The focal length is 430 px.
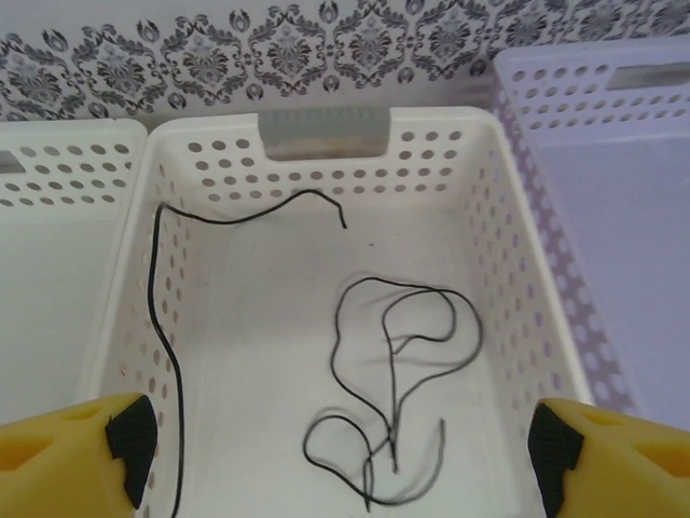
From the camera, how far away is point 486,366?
25.9 centimetres

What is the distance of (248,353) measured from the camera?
265mm

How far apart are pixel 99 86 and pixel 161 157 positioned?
0.105 metres

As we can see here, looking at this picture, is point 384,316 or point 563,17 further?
point 563,17

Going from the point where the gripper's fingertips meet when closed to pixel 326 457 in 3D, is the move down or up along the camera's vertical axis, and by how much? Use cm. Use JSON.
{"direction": "down", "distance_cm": 7.4}

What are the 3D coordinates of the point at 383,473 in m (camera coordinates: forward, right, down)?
(0.232, 0.025, 0.116)

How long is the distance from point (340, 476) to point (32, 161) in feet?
0.891

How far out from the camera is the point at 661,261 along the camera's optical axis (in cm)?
29.4

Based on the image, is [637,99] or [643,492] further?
[637,99]

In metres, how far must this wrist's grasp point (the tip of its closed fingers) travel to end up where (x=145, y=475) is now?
0.045

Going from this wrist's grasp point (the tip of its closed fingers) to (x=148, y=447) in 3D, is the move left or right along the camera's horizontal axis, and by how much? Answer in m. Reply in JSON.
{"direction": "left", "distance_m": 0.043}

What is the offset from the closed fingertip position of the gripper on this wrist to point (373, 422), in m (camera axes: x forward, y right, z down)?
(0.151, 0.020, 0.058)

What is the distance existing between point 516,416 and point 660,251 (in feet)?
0.560

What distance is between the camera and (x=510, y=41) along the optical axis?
0.322m

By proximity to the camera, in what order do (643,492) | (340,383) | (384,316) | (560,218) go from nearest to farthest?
(643,492) < (560,218) < (340,383) < (384,316)

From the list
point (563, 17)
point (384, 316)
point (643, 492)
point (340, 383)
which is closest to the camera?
point (643, 492)

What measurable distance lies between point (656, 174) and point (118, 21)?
405 millimetres

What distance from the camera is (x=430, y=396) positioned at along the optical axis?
251 mm

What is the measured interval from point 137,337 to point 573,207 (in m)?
0.306

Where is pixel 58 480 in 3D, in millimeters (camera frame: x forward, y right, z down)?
(65, -44, 34)

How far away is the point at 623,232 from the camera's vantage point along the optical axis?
0.305 meters

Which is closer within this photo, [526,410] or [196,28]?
[526,410]

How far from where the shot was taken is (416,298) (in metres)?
0.282

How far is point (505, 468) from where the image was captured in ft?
0.760

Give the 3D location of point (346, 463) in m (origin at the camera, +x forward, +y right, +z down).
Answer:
(0.235, 0.005, 0.112)

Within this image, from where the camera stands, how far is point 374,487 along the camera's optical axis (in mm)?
229

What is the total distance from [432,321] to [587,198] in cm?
16.2
